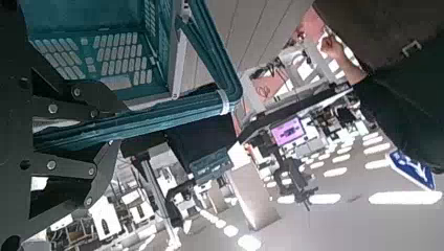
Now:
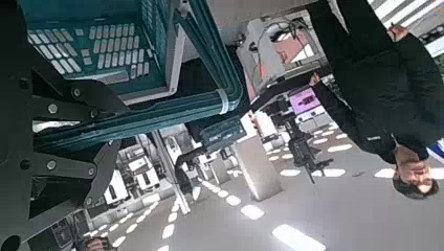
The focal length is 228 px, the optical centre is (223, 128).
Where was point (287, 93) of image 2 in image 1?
[269, 126]
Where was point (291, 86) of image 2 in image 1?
[272, 119]
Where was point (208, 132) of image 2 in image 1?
[196, 166]
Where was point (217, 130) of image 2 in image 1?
[204, 163]
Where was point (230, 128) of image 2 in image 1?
[218, 160]
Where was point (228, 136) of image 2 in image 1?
[216, 168]
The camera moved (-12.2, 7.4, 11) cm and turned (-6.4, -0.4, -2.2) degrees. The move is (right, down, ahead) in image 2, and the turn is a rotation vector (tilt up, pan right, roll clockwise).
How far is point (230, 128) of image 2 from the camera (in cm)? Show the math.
In image 1: (218, 160)
Lens distortion: small
With the camera's turn undone = (218, 160) rotated by (6.4, 0.4, 2.2) degrees = (219, 134)
Shift in x = 219 − 230 = -11 px
Pixels from centre = 219 − 223 = -4 px
Depth = (focal length × move right − pixels from centre × move ahead) / shift = (228 × (-12.2) − (-4) × 11) / (-11) = (-2781.6 − (-44)) / (-11) = -2737.6 / (-11) = 248.9 cm
